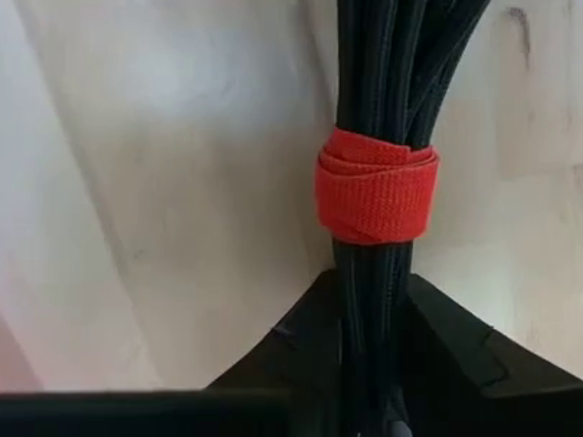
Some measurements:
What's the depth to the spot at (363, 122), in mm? I'd say 78 mm.
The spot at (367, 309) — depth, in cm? Its depth is about 8.5 cm.
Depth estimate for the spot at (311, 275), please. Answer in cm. It's 11.0 cm away.
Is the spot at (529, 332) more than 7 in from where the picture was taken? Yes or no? No.
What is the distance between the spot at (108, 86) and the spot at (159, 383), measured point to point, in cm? That's roughly 7.4 cm.
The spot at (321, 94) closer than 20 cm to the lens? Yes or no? Yes.
